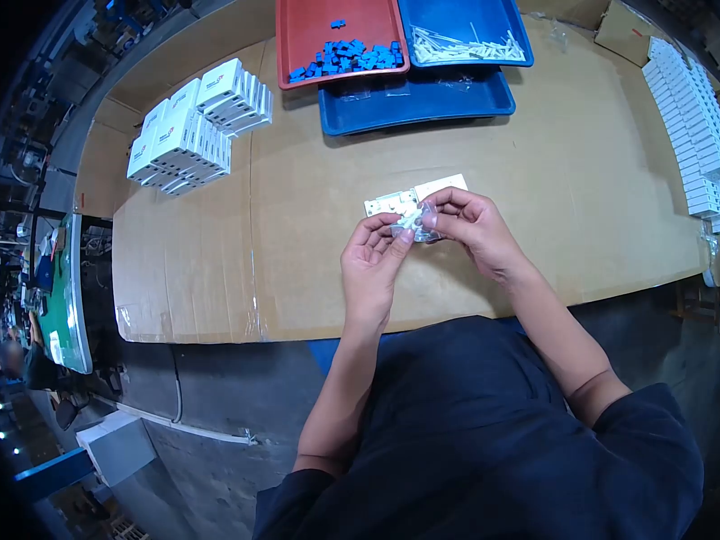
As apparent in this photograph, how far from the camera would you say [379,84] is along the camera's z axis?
18.16 inches

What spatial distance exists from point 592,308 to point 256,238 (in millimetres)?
1101

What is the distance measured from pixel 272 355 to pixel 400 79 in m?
1.300

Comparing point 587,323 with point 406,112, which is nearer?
point 406,112

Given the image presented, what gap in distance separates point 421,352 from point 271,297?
29.1 cm

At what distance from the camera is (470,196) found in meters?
0.312

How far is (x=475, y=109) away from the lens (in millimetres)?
425

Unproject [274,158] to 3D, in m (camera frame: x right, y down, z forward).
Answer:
(-0.176, -0.225, 0.512)

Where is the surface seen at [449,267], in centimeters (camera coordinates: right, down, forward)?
(14.7, -0.5, 44.0)

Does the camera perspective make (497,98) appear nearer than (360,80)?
Yes

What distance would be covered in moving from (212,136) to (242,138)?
0.085m

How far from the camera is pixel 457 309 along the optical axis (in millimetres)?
431

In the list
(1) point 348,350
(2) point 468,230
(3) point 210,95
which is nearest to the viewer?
(2) point 468,230

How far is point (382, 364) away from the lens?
1.297 feet

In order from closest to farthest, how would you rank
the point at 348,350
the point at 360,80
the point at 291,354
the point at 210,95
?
the point at 348,350 < the point at 210,95 < the point at 360,80 < the point at 291,354

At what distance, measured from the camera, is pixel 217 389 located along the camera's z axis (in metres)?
1.345

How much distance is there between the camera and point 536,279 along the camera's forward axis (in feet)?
0.952

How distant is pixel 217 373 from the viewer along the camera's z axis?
1363mm

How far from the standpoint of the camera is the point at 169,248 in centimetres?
55.7

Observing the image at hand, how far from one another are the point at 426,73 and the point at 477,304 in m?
0.463

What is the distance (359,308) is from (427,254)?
7.20 inches

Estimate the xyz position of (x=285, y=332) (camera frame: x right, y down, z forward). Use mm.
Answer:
(-142, 115, 499)
